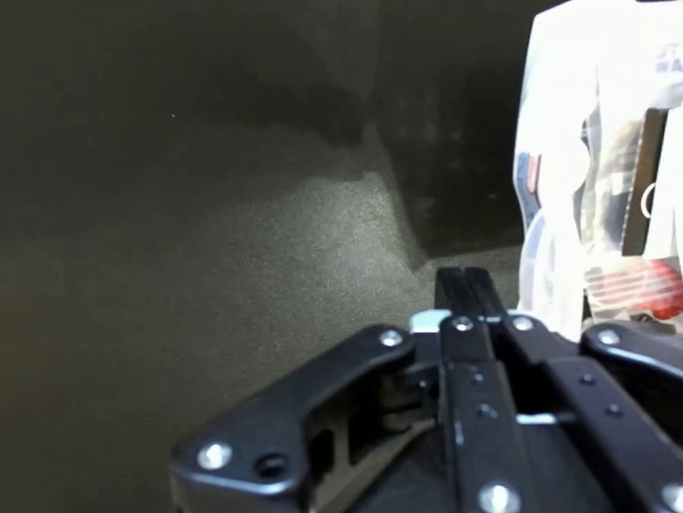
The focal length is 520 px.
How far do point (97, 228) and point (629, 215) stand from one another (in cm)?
26.2

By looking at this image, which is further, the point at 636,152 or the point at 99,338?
the point at 99,338

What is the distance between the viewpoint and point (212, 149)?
0.945 ft

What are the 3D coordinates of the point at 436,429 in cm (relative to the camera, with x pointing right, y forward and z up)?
(1.8, 9.6, -3.2)

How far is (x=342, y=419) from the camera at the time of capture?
0.104m

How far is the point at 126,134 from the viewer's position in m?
0.283

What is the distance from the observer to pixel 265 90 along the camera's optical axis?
0.282m

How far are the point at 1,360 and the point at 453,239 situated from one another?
0.890 feet

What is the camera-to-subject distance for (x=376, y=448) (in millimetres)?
117

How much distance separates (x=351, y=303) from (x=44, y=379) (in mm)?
184

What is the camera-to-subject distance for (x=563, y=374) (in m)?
0.098

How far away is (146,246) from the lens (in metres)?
0.300

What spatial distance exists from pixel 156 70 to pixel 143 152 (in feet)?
0.140

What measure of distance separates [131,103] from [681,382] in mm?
272

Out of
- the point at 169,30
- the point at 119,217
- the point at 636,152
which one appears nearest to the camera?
the point at 636,152

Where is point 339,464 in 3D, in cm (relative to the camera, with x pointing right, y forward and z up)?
(0.0, 10.5, -4.2)

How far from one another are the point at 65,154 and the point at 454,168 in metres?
0.210

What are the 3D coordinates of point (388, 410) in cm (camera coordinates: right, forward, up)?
(1.1, 12.3, -3.6)

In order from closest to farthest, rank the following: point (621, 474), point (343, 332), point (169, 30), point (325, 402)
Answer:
point (621, 474)
point (325, 402)
point (169, 30)
point (343, 332)

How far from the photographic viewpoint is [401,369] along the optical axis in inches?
4.61

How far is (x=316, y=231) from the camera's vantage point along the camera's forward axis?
11.96 inches

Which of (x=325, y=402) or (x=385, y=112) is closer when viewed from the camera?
(x=325, y=402)

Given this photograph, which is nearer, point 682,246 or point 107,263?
point 682,246
